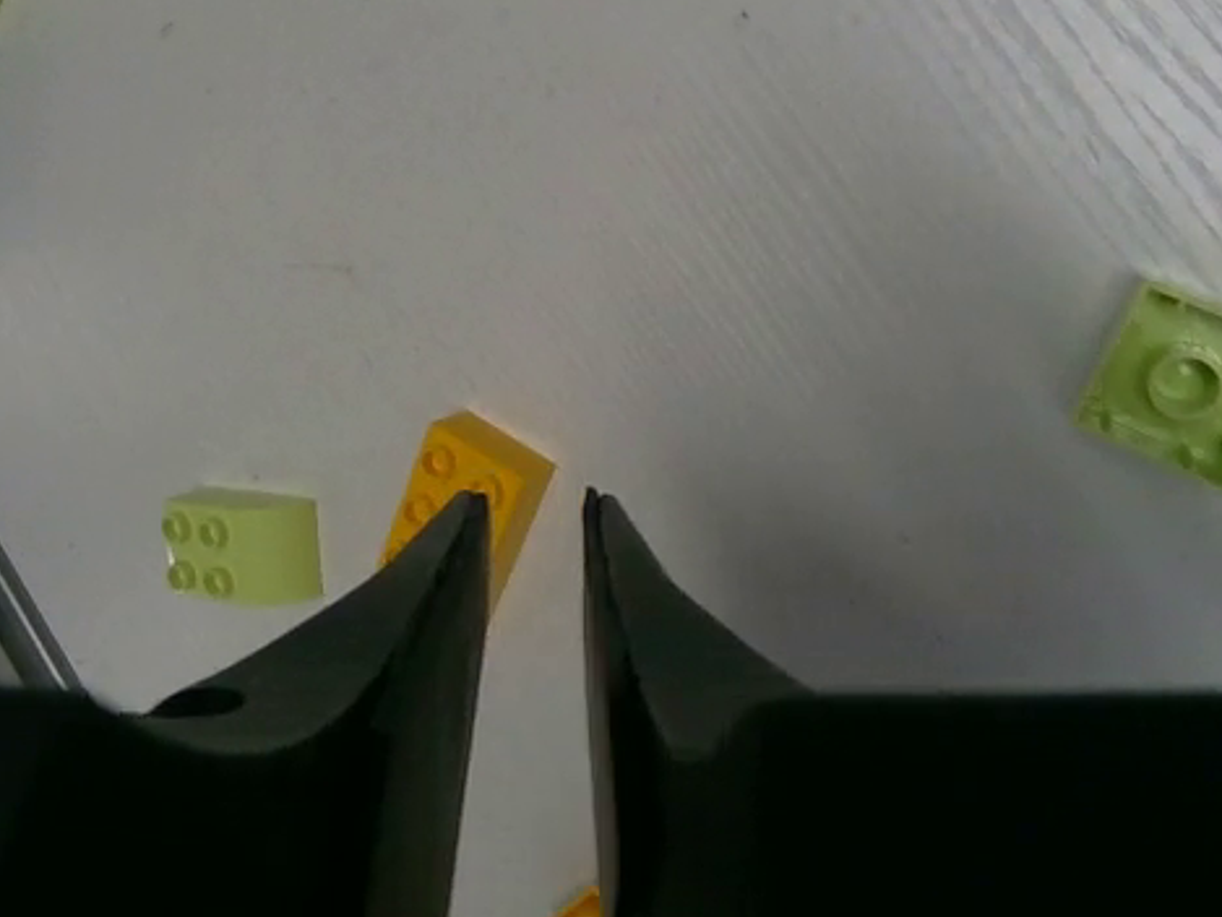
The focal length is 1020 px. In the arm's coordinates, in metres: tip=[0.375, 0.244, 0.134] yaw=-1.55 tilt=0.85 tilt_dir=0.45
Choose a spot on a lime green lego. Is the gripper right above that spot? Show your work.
Lime green lego: at (1194, 379)
Where the gripper would land: (757, 413)
Gap right in the picture ≈ 0.091 m
Gap up in the picture ≈ 0.015 m
Picture right, in the arm's axes = (cos(yaw), sin(yaw)) = (cos(-1.55), sin(-1.55)) = (0.021, -1.000)
Picture up, in the arm's axes = (-sin(yaw), cos(yaw)) = (1.000, 0.021)
Move = gap right · picture right + gap up · picture up = 0.091 · (0.021, -1.000) + 0.015 · (1.000, 0.021) = (0.017, -0.091) m
Target = tip + move = (0.375, 0.244) + (0.017, -0.091) = (0.392, 0.153) m
Distance to move = √(0.017² + (-0.091)²) = 0.093 m
Lined up (within 0.02 m)? 0.093 ≥ 0.02, so no
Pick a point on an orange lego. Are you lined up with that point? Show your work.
Orange lego: at (470, 451)
Where the gripper would land: (757, 413)
Gap right in the picture ≈ -0.073 m
Gap up in the picture ≈ -0.013 m
Picture right, in the arm's axes = (cos(yaw), sin(yaw)) = (cos(-1.55), sin(-1.55)) = (0.021, -1.000)
Picture up, in the arm's axes = (-sin(yaw), cos(yaw)) = (1.000, 0.021)
Move = gap right · picture right + gap up · picture up = -0.073 · (0.021, -1.000) + (-0.013) · (1.000, 0.021) = (-0.015, 0.073) m
Target = tip + move = (0.375, 0.244) + (-0.015, 0.073) = (0.360, 0.317) m
Distance to move = √((-0.015)² + 0.073²) = 0.075 m
Lined up (within 0.02 m)? 0.075 ≥ 0.02, so no
